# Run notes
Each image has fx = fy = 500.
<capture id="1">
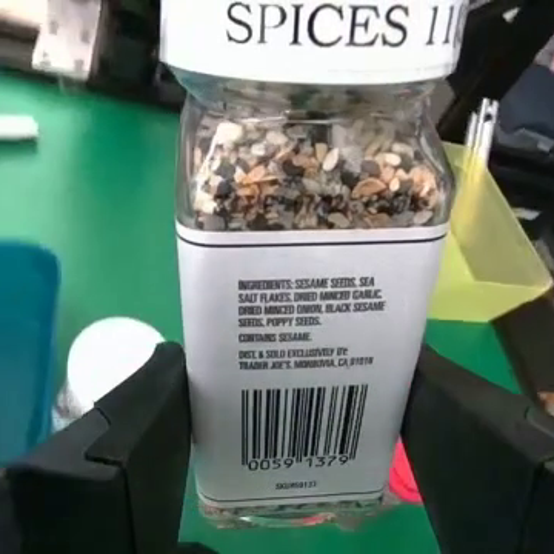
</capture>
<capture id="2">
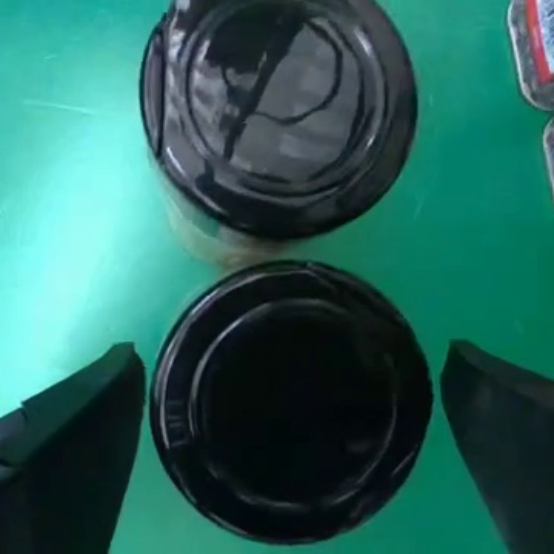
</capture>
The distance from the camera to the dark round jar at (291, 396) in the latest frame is 3 inches.
